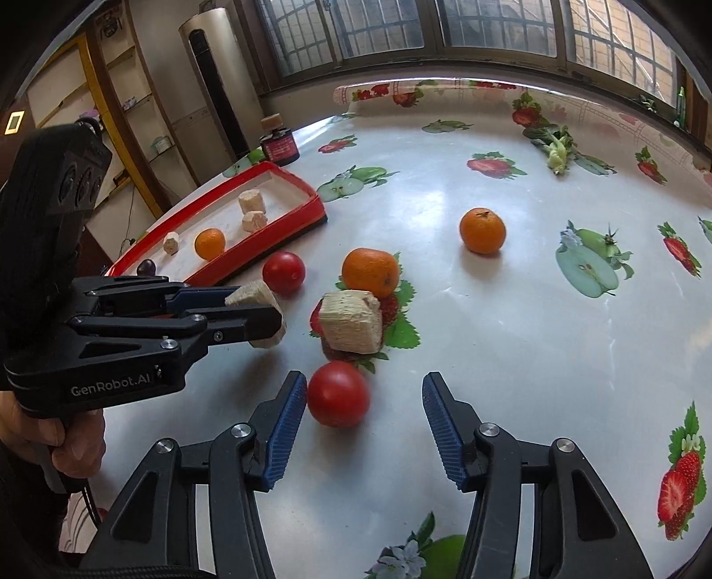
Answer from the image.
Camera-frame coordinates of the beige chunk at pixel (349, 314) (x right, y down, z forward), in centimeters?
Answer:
(-0.7, 0.4, 14.0)
